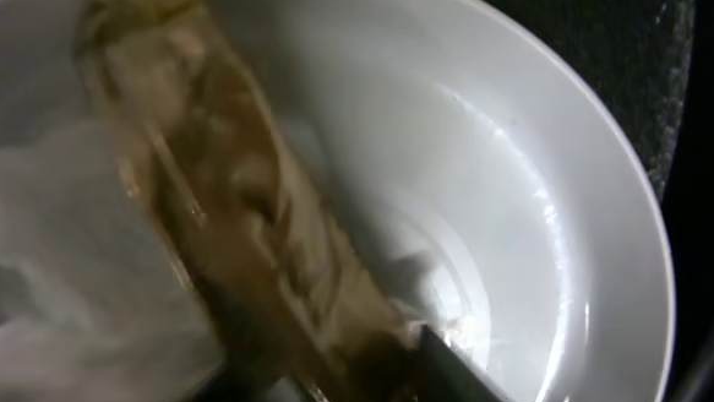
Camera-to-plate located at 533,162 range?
Approximately 9.8 cm.
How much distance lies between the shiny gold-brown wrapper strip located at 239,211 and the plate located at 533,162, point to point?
Approximately 7.0 cm.
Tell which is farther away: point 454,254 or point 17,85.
Point 454,254.
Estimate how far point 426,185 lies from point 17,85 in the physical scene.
Approximately 8.5 cm.
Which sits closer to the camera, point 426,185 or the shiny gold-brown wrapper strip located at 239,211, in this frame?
The shiny gold-brown wrapper strip located at 239,211.
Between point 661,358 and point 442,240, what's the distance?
Approximately 6.3 cm.
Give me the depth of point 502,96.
Approximately 9.2 cm.
